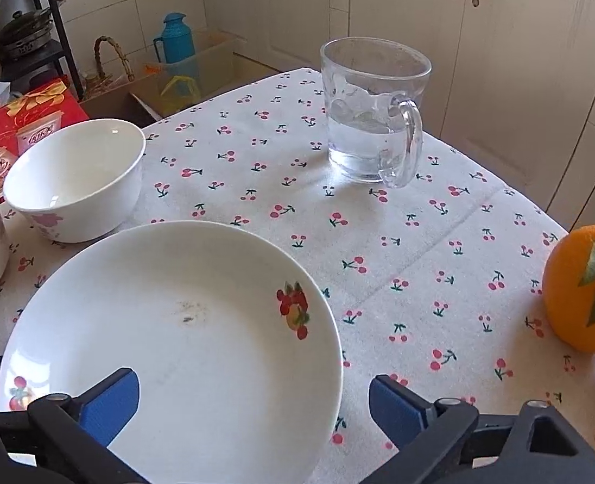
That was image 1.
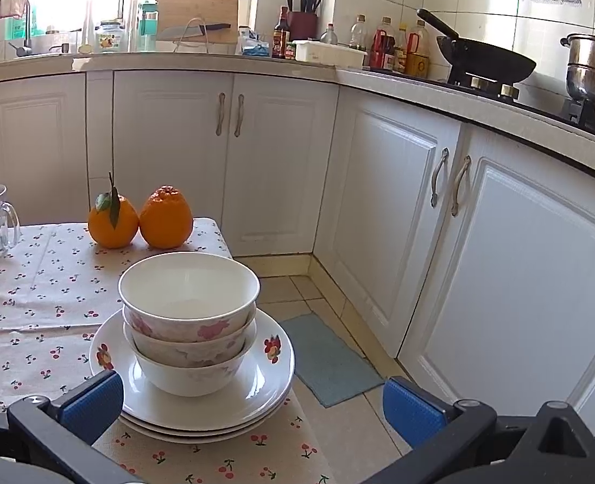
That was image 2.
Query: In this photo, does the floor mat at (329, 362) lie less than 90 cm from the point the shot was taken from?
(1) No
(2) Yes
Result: (1) No
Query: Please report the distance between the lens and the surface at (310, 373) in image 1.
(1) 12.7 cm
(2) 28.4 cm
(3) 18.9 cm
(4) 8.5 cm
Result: (3) 18.9 cm
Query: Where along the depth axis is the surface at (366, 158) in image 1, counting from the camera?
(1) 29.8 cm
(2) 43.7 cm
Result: (1) 29.8 cm
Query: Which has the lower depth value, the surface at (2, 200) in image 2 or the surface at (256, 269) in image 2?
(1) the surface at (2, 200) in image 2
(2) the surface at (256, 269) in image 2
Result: (1) the surface at (2, 200) in image 2
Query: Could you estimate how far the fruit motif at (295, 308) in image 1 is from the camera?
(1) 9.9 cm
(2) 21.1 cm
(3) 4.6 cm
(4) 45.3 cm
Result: (2) 21.1 cm
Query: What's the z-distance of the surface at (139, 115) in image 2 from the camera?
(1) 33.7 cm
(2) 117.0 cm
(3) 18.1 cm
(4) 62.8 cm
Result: (2) 117.0 cm
